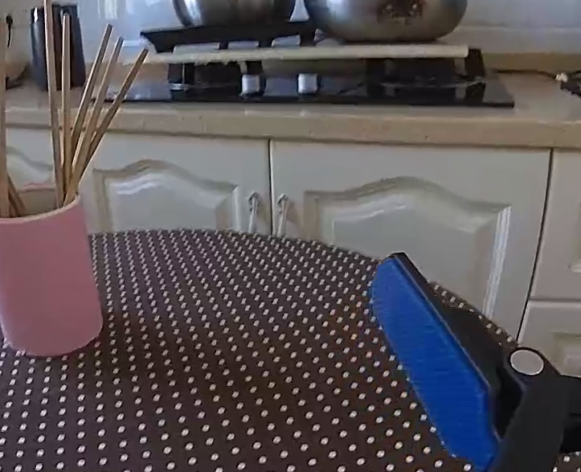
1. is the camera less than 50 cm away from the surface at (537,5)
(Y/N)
N
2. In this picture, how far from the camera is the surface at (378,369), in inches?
12.8 in, roughly.
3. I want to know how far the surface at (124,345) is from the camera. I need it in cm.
Looks like 34.6 cm.
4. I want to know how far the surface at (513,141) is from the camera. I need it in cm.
That's 59.8 cm.
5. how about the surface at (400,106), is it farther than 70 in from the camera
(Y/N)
N
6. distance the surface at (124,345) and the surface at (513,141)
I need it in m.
Approximately 0.519 m.
